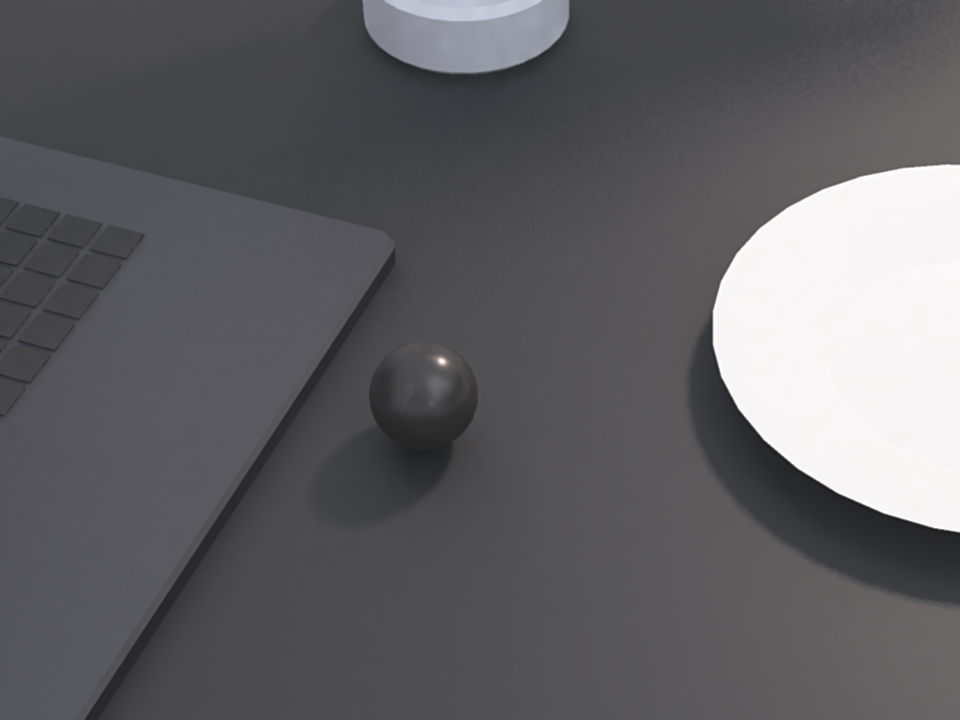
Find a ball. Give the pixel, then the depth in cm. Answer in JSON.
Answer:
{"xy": [423, 395], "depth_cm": 89.8}

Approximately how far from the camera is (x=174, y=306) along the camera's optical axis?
968 mm

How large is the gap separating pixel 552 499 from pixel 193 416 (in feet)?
0.44

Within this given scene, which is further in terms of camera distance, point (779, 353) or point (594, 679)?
point (779, 353)

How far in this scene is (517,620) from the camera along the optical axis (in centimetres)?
86.3

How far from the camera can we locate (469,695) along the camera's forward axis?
83.9 centimetres

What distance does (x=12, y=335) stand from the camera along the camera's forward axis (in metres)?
0.96

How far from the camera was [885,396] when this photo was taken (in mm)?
936

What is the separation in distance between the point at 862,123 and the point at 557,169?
0.435 feet

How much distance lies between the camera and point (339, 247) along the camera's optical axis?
99.2 cm

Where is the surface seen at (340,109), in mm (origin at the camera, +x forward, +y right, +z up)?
(1079, -60, 107)

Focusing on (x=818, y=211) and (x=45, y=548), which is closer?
(x=45, y=548)

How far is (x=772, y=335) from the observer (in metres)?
0.95

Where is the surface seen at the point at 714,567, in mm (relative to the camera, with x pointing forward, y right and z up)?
(880, 82, -72)

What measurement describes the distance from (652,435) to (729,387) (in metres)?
0.03

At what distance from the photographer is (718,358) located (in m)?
0.93

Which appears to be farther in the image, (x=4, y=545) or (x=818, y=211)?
(x=818, y=211)

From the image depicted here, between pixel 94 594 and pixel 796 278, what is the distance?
0.30 m
